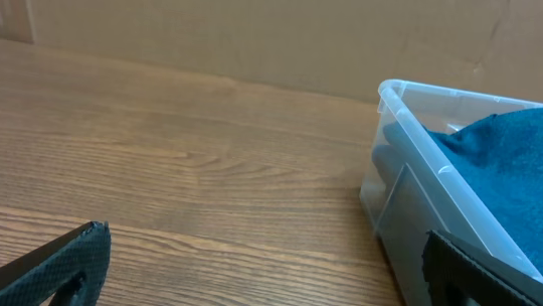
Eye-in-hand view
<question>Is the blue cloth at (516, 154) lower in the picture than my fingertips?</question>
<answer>no</answer>
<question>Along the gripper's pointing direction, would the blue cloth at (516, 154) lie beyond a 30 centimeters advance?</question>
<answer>no</answer>
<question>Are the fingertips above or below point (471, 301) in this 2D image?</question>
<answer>above</answer>
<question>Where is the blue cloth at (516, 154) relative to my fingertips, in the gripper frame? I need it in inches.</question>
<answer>right by 8.9 inches, down by 3.1 inches, forward by 7.0 inches</answer>
